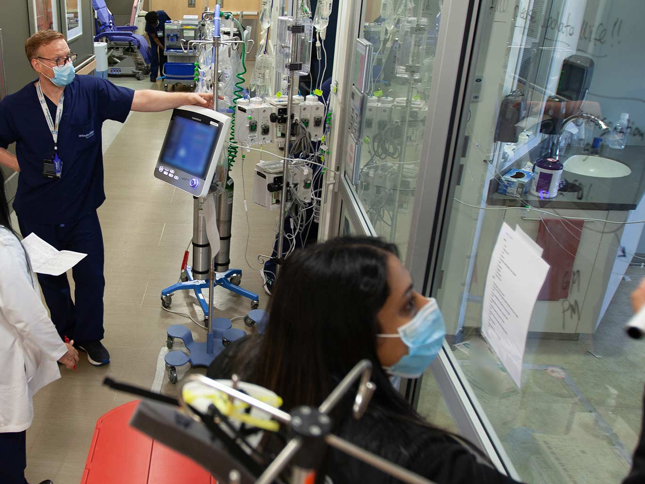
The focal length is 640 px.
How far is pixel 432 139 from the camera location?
1817mm

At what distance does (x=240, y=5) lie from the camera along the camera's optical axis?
41.8ft

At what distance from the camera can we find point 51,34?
9.45ft

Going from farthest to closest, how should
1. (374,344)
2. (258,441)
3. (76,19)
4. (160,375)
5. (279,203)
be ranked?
1. (76,19)
2. (279,203)
3. (160,375)
4. (374,344)
5. (258,441)

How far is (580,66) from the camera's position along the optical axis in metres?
1.46

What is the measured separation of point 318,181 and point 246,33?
1073 mm

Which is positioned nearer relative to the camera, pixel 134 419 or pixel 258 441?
pixel 134 419

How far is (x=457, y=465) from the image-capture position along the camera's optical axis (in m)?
0.99

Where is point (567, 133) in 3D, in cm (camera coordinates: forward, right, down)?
(152, 56, -25)

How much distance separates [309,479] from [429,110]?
135 centimetres

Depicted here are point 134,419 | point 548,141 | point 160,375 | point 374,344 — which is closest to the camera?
point 134,419

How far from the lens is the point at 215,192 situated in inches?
132

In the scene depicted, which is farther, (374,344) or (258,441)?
(374,344)

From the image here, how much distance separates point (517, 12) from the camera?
1622mm

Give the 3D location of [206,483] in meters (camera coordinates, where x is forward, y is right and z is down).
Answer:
(2.15, -0.39, 0.82)

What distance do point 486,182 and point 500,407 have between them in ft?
1.93

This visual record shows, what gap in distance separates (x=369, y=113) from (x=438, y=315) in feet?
6.31

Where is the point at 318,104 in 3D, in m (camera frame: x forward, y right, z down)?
(3.69, -0.02, -0.79)

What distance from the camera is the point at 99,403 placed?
3014 mm

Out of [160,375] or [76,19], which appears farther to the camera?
[76,19]

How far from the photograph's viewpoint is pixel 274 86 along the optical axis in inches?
165

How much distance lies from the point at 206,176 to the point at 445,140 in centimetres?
136

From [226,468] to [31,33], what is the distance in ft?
19.4
